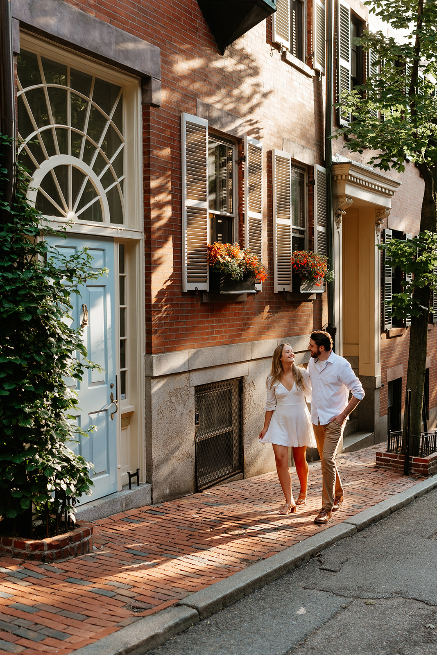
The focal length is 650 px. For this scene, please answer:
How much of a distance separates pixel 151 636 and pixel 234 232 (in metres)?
6.00

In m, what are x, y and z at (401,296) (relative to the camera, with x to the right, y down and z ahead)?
(2.76, -0.47, 9.71)

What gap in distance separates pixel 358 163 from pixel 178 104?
5.89m

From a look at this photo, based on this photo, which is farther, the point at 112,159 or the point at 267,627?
the point at 112,159

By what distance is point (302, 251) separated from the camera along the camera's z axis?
34.3 feet

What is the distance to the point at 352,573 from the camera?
18.0 ft

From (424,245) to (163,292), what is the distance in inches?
175

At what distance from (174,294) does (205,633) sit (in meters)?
4.05

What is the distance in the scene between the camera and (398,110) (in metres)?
9.73

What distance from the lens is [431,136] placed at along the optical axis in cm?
979

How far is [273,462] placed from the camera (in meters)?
9.97

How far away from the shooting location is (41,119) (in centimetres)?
598

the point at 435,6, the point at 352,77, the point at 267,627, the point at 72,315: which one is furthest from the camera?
the point at 352,77

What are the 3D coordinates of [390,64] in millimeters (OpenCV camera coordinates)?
(2651, -4053, 9938)

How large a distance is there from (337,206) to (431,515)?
6.26 meters

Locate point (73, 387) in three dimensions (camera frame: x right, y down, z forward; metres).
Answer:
(-1.41, 0.58, 6.25)

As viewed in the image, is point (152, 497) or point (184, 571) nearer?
point (184, 571)

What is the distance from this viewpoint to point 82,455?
638 cm

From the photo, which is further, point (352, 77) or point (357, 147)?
point (352, 77)

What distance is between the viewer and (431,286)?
989 cm

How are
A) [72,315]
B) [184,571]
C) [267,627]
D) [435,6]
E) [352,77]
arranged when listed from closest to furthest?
1. [267,627]
2. [184,571]
3. [72,315]
4. [435,6]
5. [352,77]

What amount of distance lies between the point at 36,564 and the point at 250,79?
23.2 feet

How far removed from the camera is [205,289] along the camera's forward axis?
7.97 meters
